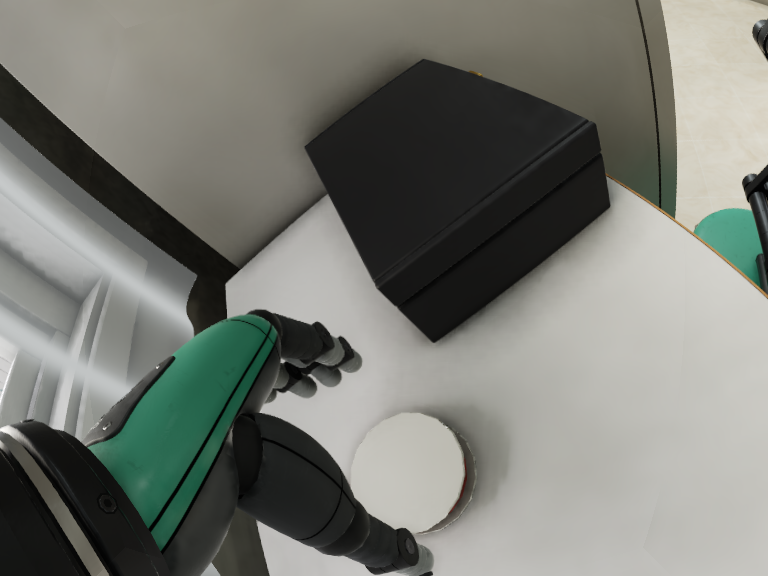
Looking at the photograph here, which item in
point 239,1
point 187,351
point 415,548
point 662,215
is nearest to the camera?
point 187,351

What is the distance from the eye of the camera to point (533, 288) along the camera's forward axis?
237 mm

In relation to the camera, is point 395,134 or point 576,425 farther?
point 395,134

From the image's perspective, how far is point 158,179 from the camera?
359 millimetres

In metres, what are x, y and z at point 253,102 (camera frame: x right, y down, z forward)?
(-0.136, -0.193, 0.351)

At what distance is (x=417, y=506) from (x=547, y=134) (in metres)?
0.220

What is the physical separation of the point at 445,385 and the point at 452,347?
1.04 inches

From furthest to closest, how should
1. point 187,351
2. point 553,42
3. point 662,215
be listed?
point 553,42, point 662,215, point 187,351

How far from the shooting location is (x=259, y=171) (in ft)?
1.317

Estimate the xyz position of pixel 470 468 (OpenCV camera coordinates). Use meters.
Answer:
(0.049, 0.101, 0.195)

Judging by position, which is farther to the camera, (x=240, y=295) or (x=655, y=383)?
(x=240, y=295)

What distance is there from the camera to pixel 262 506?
0.084m

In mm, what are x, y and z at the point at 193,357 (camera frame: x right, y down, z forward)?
(-53, 19, 97)

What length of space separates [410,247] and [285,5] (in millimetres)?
293

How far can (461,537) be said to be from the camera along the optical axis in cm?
17.6

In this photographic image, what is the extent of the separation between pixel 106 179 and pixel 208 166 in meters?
0.353

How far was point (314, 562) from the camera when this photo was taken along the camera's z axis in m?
0.208

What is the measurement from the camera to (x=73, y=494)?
0.041 meters

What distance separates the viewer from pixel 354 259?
0.350 meters

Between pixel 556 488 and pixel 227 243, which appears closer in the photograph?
pixel 556 488

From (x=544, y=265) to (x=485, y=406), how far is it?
10.1cm

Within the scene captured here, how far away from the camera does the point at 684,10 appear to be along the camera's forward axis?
1543 mm

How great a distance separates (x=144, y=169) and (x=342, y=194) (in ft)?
0.806
